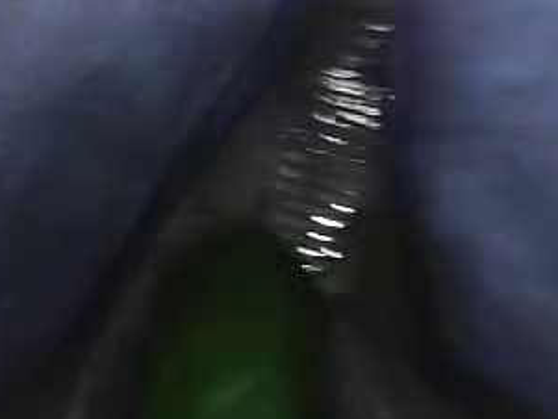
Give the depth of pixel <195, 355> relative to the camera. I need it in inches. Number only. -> 4.2
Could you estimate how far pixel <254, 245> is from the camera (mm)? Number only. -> 115
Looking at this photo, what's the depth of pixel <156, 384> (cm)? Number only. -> 10.6
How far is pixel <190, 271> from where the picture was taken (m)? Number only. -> 0.112
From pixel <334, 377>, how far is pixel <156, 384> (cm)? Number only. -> 2.1
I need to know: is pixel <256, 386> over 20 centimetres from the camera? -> No.
